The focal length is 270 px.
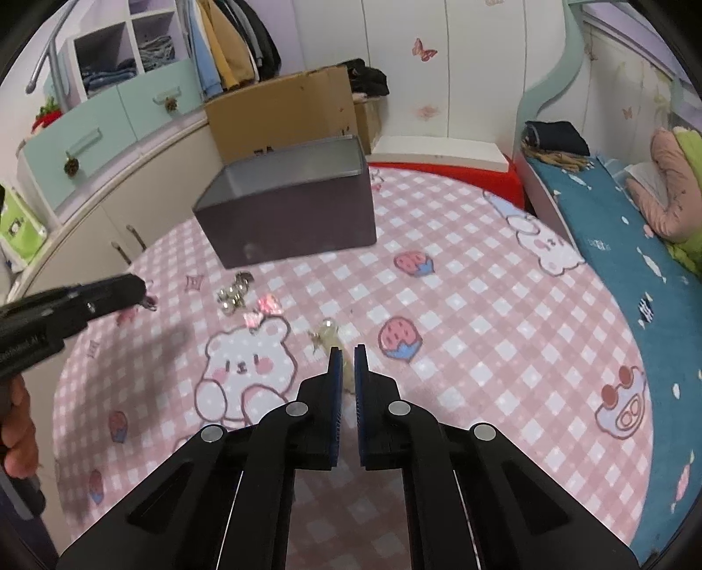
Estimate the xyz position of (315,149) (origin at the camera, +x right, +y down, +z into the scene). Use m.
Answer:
(-0.031, -0.140, 0.240)

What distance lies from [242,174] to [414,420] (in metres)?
0.277

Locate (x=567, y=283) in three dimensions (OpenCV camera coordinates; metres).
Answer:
(0.178, -0.006, 0.165)

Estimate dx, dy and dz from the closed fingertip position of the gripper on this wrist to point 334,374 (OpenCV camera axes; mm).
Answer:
(-5, -7, -34)

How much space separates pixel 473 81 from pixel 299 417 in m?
1.515

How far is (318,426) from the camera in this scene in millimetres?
72

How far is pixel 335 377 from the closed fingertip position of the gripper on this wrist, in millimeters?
37

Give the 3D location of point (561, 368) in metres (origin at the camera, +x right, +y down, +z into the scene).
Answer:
(0.136, 0.048, 0.127)

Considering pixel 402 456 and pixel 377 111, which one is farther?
pixel 377 111

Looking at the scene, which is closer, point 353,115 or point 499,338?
point 499,338

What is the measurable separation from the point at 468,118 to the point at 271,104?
1.025 m

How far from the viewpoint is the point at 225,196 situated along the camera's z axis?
0.237 metres

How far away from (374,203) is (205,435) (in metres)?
0.252

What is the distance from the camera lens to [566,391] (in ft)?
0.382

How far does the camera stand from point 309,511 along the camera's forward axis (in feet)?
0.339

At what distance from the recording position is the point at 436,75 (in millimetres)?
967

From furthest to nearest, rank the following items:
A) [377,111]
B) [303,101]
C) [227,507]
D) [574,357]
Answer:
[377,111] → [303,101] → [574,357] → [227,507]

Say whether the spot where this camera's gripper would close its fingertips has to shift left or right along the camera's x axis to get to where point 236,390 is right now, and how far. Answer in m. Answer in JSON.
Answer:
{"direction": "left", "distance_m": 0.071}

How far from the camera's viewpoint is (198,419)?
0.469 feet

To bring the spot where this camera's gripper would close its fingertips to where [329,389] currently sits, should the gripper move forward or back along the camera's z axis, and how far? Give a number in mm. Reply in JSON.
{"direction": "back", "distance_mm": 42}

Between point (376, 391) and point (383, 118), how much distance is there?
1.512m

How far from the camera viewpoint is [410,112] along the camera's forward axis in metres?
1.169

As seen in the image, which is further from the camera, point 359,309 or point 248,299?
point 248,299

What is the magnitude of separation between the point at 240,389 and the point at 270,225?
12.2cm

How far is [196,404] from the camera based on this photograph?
15.1 centimetres

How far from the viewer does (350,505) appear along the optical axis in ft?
0.341

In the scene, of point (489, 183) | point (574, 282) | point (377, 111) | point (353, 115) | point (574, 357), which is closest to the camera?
point (574, 357)
